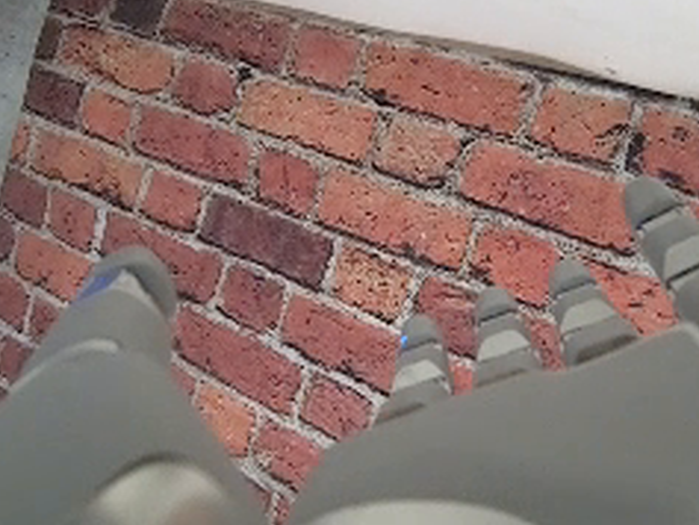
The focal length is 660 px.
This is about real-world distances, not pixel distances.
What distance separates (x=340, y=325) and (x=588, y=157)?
0.999 feet

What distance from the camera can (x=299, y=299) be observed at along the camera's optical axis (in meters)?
0.745

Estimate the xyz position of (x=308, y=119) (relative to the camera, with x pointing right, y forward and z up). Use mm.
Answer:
(-44, 742, 151)

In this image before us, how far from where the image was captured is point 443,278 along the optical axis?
2.182 ft

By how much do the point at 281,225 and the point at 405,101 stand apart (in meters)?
0.193

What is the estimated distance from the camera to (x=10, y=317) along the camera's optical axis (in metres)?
0.969

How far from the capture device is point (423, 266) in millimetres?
676

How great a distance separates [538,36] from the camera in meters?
0.476

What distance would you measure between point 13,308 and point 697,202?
88.4 centimetres

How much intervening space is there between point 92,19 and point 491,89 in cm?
57.1

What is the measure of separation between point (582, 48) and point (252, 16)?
0.444 m

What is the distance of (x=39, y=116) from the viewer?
3.089 ft

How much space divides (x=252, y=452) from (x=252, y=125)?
0.348 m

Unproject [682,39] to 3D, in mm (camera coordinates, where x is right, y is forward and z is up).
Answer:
(204, 377, 125)

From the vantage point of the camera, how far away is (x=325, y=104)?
2.401 feet

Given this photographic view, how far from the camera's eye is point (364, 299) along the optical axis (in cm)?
70.8

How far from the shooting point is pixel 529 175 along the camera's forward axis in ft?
2.053

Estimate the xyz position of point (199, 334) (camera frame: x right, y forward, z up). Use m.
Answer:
(-0.176, 0.812, -0.077)
